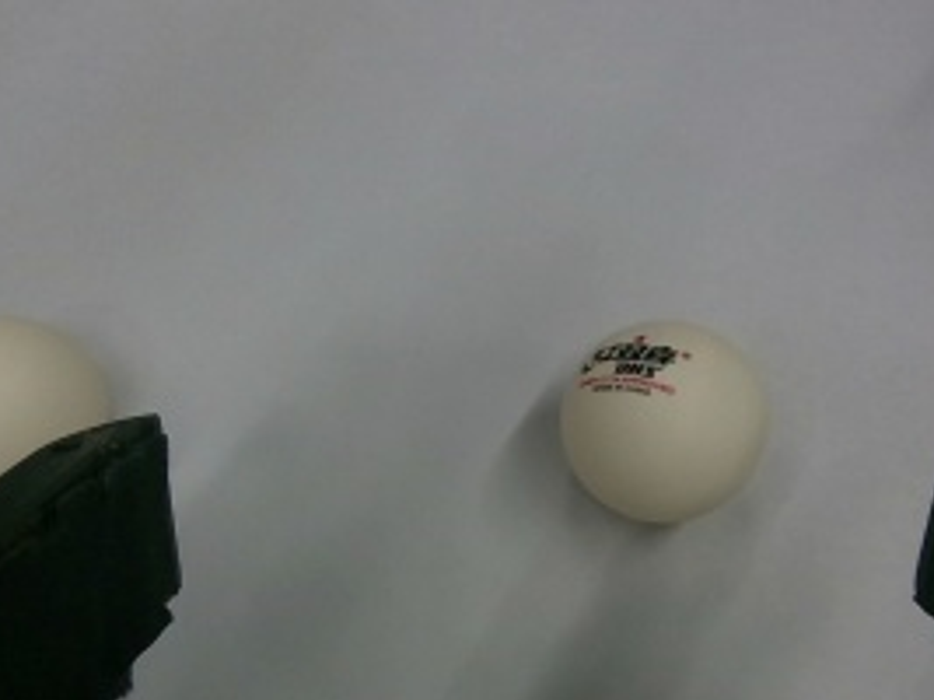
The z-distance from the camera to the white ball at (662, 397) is 5.3 inches.
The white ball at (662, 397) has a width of 1.4 inches.
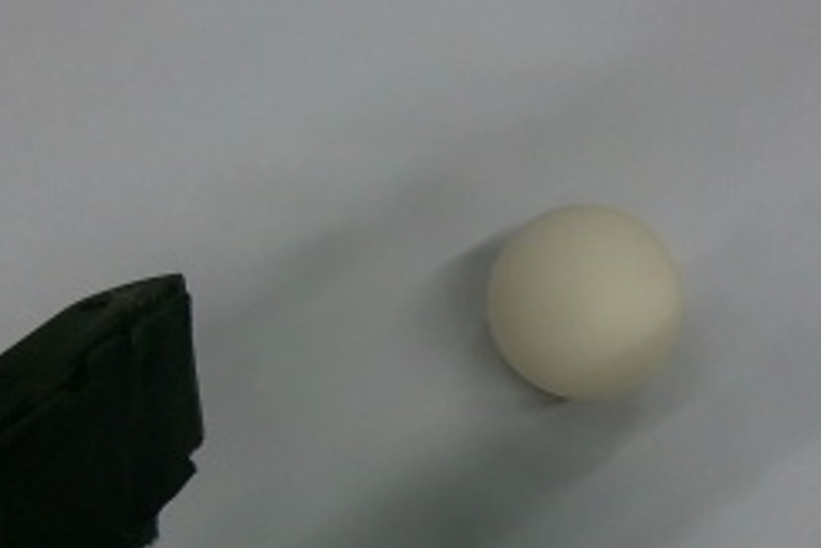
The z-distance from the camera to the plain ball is 5.4 inches.
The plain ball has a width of 1.5 inches.
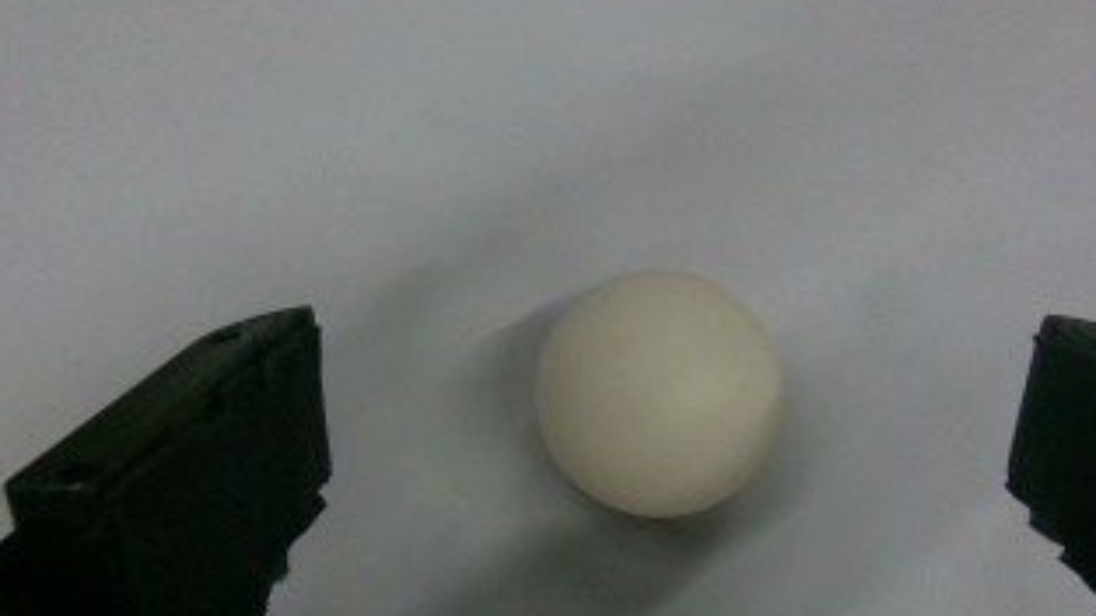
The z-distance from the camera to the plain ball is 4.3 inches.
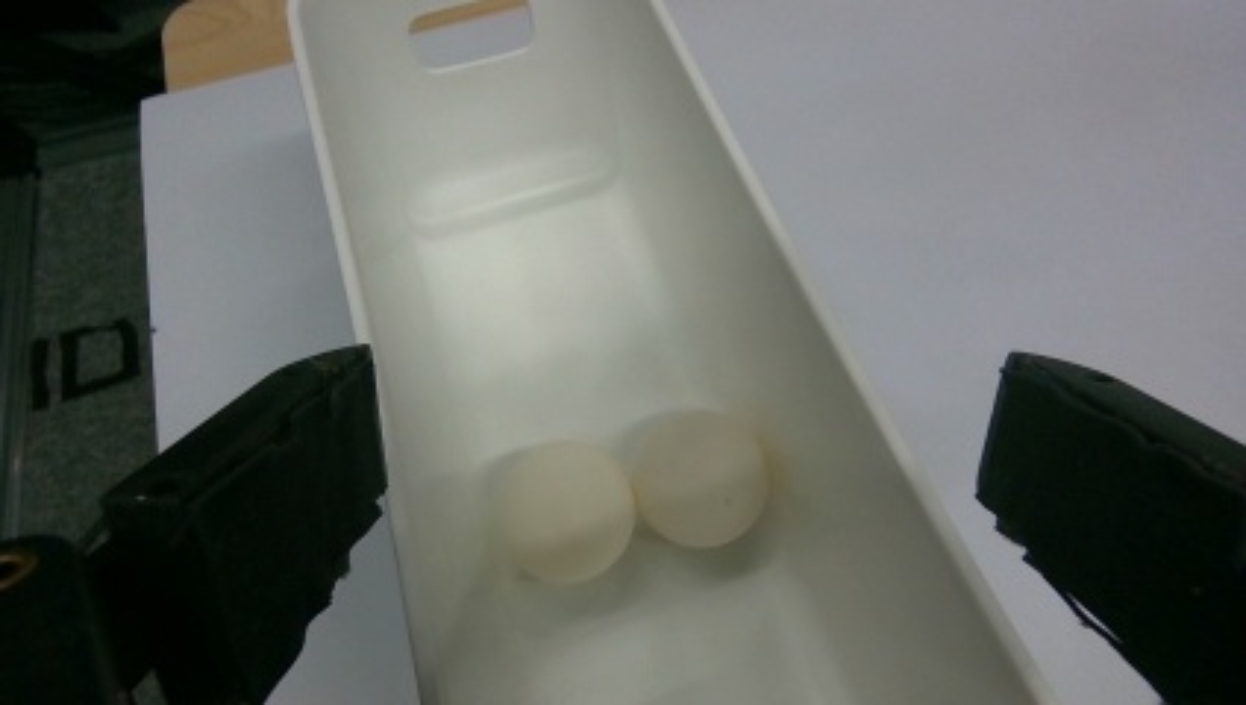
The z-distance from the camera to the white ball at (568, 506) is 7.2 inches.
